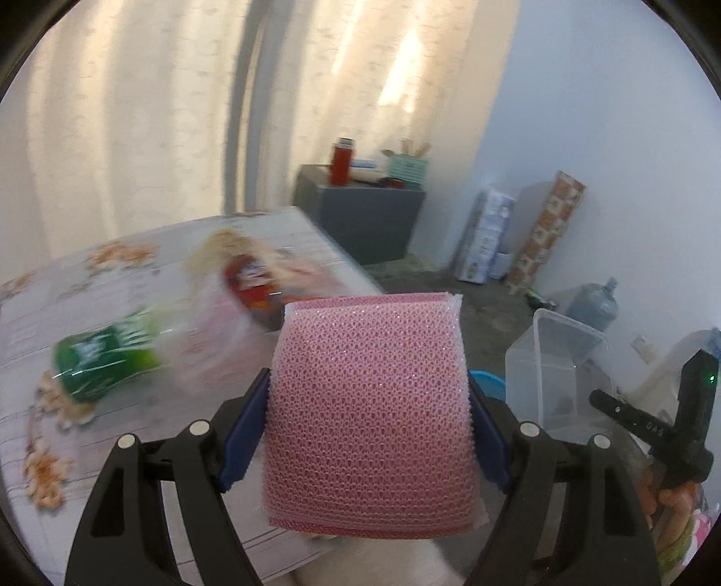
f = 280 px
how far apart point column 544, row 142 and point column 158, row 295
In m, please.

approximately 1.821m

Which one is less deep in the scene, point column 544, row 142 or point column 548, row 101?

point column 548, row 101

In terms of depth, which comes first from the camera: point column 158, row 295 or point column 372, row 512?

point column 372, row 512

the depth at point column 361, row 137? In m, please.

approximately 1.207m

